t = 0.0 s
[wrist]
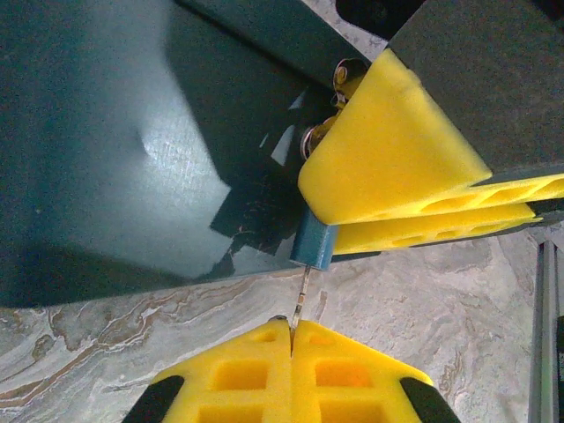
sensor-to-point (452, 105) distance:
60mm
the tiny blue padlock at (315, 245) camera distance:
86mm
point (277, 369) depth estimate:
66mm
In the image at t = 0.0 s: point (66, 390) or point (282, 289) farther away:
Point (282, 289)
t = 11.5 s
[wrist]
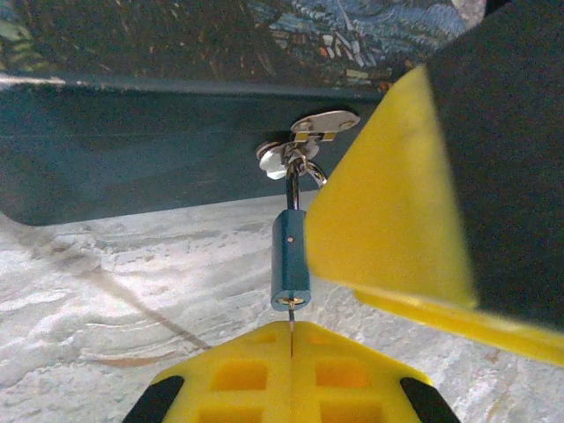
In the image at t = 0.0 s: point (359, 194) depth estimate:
77mm
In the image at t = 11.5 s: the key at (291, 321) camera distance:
88mm
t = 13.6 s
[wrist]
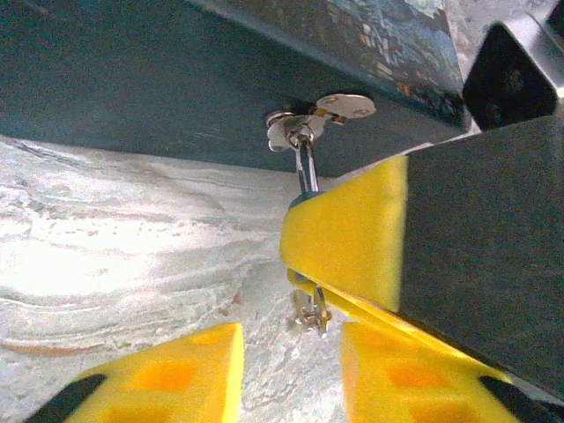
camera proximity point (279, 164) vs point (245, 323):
Point (245, 323)
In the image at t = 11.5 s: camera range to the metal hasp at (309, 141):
101mm
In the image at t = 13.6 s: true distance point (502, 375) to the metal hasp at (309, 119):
79mm
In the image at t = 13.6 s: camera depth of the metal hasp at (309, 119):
105mm
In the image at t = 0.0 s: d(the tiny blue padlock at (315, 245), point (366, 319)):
192mm
